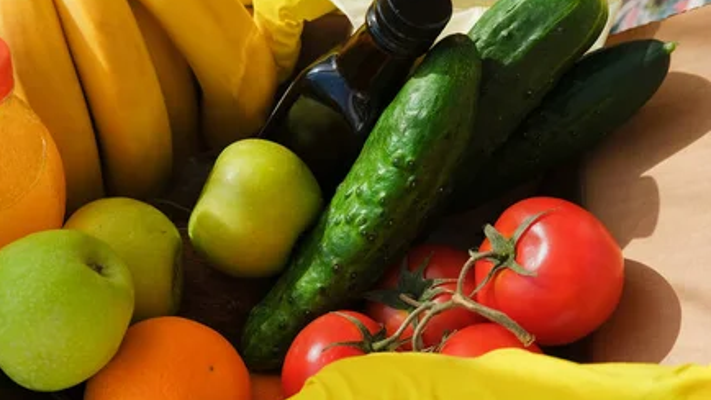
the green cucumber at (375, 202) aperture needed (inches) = 1.6
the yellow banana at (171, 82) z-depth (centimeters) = 78.6
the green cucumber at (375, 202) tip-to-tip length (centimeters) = 18.1
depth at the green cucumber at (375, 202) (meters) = 0.668
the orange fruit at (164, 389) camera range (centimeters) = 62.2
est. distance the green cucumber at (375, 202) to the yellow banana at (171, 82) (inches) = 6.7
